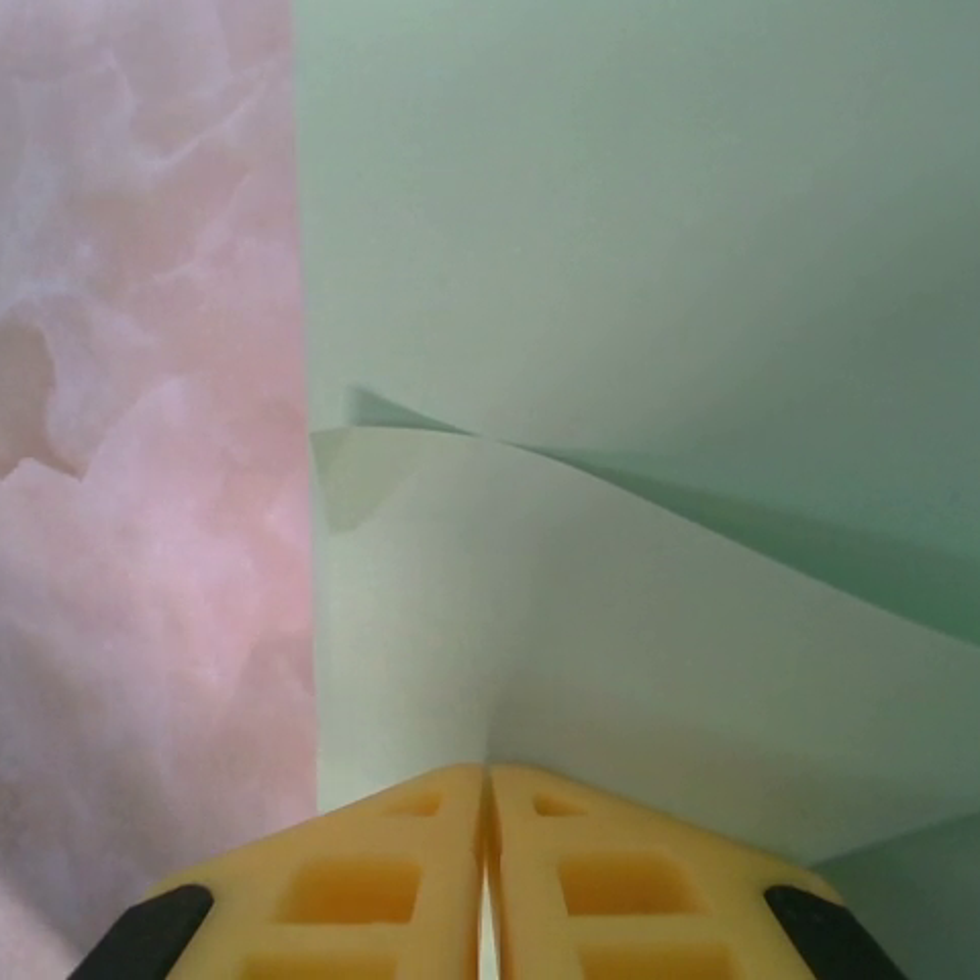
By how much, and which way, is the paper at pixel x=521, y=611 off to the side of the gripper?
0.1 inches to the right
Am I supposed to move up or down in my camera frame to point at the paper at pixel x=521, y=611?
up
